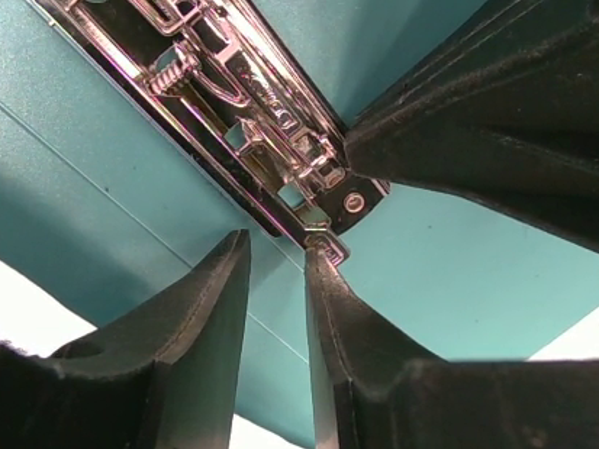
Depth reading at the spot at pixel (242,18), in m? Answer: 0.124 m.
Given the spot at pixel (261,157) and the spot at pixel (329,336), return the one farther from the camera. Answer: The spot at pixel (261,157).
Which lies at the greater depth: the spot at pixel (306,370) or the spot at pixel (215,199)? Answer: The spot at pixel (306,370).
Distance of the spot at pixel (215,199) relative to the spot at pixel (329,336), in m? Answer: 0.068 m.
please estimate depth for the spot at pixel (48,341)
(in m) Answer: 0.150 m.
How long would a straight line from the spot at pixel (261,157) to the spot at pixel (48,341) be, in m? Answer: 0.075 m.
